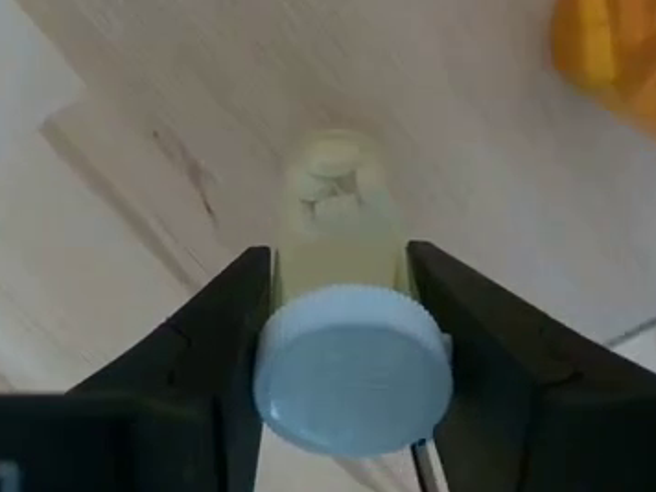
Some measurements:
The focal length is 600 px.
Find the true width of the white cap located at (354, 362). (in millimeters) 24
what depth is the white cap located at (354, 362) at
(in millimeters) 75
